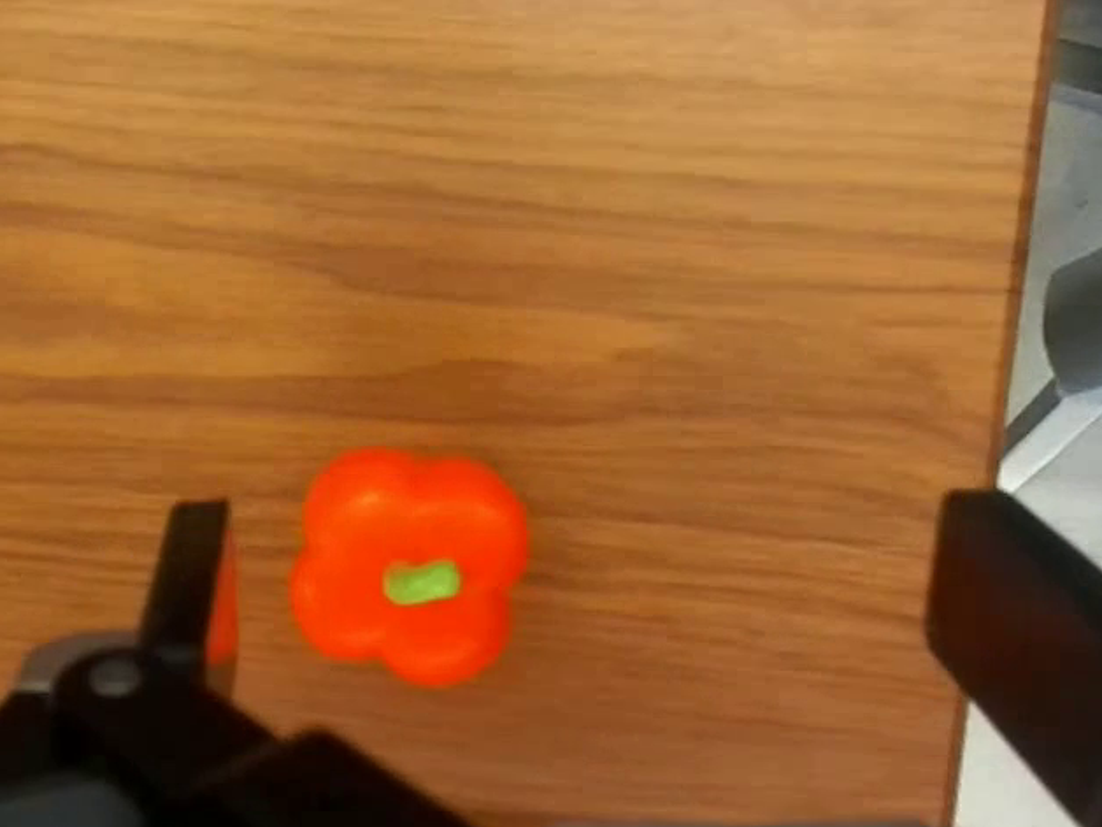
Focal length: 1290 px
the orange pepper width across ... 4.5 centimetres
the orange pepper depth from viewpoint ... 26.8 centimetres
